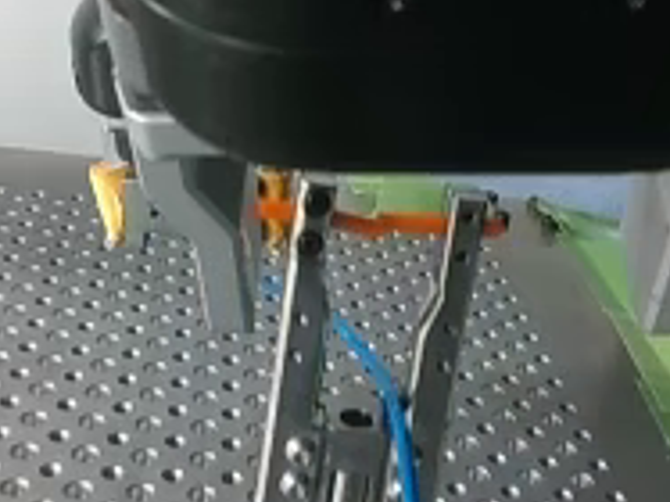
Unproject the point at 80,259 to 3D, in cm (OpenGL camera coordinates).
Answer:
(-11.9, -0.4, -51.6)

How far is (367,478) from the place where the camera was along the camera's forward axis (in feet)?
0.643

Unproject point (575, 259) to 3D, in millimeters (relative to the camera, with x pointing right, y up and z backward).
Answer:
(133, -5, -601)

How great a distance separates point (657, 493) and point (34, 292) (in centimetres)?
27.3

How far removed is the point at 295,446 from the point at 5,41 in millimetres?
943

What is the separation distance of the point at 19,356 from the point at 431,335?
288mm

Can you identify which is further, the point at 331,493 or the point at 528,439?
the point at 528,439

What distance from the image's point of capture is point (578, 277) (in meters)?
0.576

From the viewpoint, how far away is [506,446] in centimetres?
41.6

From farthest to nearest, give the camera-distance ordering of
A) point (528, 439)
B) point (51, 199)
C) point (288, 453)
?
point (51, 199), point (528, 439), point (288, 453)

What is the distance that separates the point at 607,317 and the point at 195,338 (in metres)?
0.208

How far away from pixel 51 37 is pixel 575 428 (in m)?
0.765

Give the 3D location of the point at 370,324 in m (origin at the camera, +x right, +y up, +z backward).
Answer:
(0.016, -0.033, -0.494)

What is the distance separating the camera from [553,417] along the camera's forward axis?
0.442 meters

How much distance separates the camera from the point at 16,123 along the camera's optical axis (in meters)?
1.075

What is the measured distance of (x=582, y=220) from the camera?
2.176ft

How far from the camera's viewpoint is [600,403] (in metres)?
0.457

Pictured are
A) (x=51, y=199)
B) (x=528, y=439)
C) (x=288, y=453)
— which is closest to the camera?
(x=288, y=453)

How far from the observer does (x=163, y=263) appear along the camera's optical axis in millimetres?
527

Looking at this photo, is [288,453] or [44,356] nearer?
[288,453]

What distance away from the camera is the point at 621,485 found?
40.2 cm

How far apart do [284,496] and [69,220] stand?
389 mm
